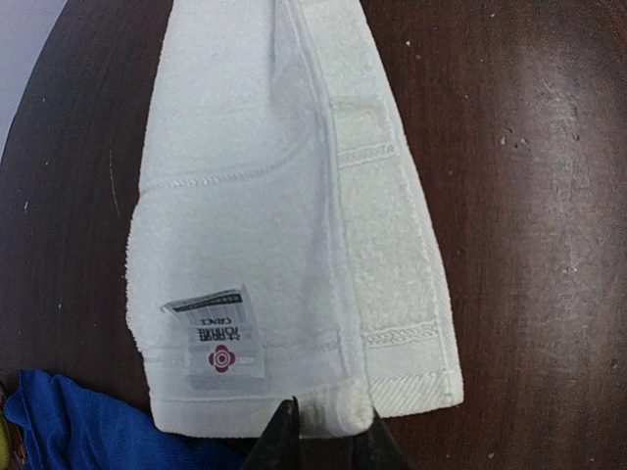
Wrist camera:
Am I, at my fingertips, closer than 10 cm to the blue towel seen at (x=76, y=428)? no
